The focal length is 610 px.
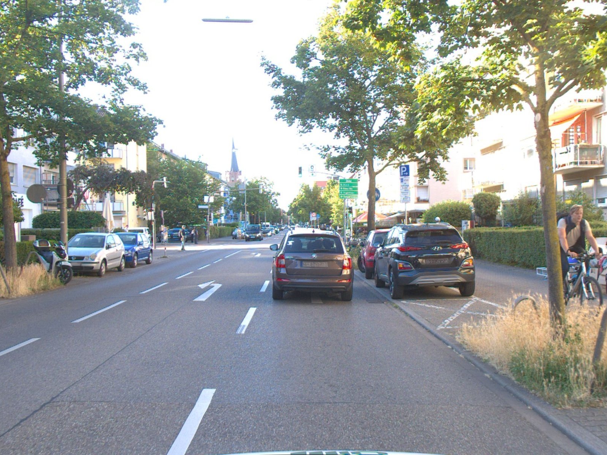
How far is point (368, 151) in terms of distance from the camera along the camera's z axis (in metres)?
22.6

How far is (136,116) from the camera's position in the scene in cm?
1875

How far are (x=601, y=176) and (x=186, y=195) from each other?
170 feet

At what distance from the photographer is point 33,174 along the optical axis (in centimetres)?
4386

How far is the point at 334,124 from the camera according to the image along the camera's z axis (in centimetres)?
2653

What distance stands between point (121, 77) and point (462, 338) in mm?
12833

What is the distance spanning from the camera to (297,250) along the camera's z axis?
1214 cm

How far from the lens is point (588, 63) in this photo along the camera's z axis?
618 centimetres

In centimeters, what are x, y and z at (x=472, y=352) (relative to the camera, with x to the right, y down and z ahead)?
(211, 149, 765)

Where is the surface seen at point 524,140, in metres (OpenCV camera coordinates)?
(13.49, -5.08, 37.27)

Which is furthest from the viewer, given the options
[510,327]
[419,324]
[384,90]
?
[384,90]

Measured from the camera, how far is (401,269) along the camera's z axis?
1301cm

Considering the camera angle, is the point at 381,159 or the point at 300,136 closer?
the point at 381,159

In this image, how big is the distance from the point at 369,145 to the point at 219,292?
33.2ft

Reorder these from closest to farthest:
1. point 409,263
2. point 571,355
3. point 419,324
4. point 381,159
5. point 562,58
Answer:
point 571,355 → point 562,58 → point 419,324 → point 409,263 → point 381,159

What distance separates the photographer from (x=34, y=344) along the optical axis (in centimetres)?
833

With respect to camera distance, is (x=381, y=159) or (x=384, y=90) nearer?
(x=381, y=159)

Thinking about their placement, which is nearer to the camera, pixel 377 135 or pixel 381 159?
pixel 381 159

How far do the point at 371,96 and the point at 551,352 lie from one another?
19.9 meters

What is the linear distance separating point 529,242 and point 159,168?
2447 inches

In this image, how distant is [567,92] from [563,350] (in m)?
2.76

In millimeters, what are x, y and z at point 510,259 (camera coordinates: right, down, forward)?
(6869, 1022, 20256)

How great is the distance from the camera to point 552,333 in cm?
692
